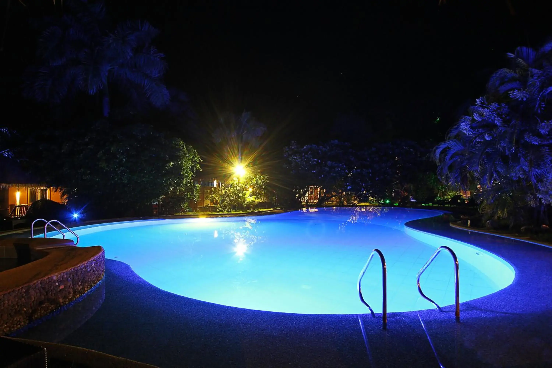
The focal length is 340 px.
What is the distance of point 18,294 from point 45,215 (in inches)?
494

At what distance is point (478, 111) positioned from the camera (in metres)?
9.74

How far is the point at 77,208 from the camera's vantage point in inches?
617

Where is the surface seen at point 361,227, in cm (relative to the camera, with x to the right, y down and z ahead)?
(357, 181, 1423)

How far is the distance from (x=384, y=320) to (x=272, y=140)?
23963mm

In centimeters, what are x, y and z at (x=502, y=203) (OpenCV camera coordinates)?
(694, 61, 1045)

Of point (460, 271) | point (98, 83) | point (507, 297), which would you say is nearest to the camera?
point (507, 297)

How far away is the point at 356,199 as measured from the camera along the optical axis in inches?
981

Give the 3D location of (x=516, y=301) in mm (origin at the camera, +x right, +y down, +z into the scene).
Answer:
(2947, 1441, 4184)

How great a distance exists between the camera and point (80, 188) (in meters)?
15.1

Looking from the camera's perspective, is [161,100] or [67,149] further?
[161,100]

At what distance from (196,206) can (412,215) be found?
40.6 feet

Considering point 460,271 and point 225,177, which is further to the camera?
point 225,177

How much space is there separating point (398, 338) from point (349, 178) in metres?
20.8

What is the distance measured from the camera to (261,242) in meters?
11.2

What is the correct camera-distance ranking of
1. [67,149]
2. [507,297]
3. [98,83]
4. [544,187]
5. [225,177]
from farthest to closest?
1. [225,177]
2. [98,83]
3. [67,149]
4. [544,187]
5. [507,297]

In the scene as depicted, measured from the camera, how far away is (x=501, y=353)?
2871mm

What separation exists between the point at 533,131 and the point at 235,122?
1952 centimetres

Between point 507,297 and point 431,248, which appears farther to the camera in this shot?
point 431,248

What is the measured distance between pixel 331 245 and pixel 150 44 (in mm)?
15673

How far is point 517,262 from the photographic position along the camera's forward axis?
6375mm

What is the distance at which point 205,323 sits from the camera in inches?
140

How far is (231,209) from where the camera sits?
19391 millimetres
